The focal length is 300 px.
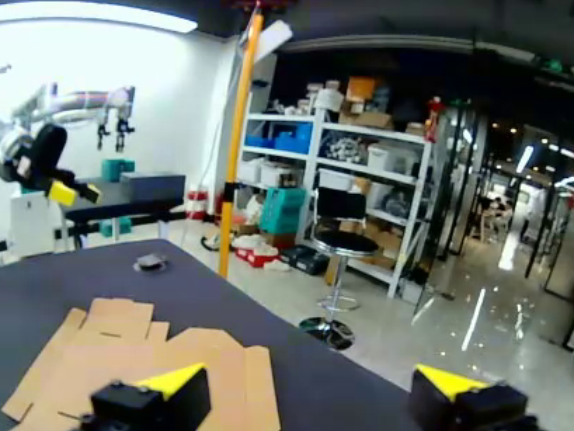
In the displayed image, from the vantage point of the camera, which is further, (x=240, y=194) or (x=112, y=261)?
(x=240, y=194)

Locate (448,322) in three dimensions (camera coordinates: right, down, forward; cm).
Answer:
(134.5, 85.8, 206.3)

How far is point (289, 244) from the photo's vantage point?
3050 millimetres

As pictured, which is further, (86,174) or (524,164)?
(524,164)

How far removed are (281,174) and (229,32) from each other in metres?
2.06

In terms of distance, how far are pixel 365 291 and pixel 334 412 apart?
7.320ft

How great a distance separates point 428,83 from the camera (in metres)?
2.74

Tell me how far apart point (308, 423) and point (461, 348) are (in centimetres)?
194.6

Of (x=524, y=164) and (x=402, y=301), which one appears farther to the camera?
(x=524, y=164)

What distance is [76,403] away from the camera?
261 mm

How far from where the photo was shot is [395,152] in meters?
2.54

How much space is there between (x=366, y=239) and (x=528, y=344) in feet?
6.09

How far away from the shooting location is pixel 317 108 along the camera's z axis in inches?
111.36

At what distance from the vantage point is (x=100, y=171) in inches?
105.22

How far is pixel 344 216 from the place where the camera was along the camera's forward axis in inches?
70.56

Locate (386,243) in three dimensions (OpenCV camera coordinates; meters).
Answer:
(0.896, 0.241, 2.533)

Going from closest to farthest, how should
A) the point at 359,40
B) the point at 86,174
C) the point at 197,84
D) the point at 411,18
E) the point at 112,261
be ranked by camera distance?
the point at 112,261 → the point at 411,18 → the point at 86,174 → the point at 359,40 → the point at 197,84

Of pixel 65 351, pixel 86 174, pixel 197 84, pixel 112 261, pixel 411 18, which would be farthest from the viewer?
pixel 197 84

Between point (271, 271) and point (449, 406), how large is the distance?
2.55m

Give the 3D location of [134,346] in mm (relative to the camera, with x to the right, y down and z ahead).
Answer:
(-263, 208, 411)

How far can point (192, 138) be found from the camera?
3.53 metres

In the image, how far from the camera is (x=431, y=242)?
250.8 cm

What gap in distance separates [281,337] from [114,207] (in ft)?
3.91
